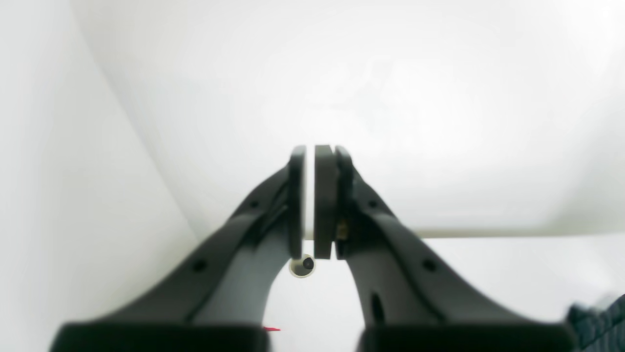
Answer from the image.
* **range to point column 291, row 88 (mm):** 494
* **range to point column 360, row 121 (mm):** 523
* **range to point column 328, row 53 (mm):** 456
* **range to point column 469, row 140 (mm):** 535
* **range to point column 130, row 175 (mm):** 560
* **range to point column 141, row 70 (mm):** 487
